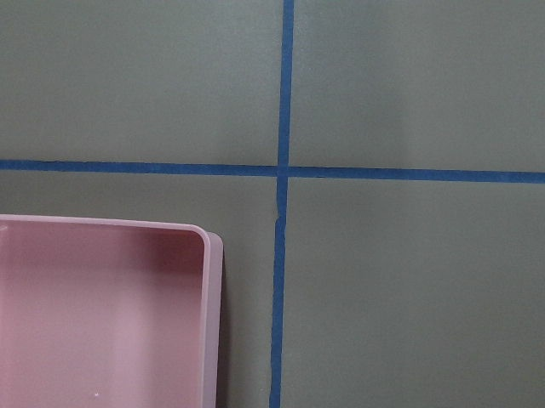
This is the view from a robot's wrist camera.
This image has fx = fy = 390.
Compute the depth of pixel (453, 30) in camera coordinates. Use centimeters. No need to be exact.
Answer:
Around 37 centimeters.
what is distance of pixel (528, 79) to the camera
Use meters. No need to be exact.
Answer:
0.36 meters from the camera.
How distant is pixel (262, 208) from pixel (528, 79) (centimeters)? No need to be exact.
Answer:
27 centimeters or so.
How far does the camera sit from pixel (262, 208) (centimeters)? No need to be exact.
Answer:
Depth: 37 centimeters.
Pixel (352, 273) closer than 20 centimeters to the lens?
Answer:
No.
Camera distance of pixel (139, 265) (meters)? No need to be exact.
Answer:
It's 0.37 meters away.
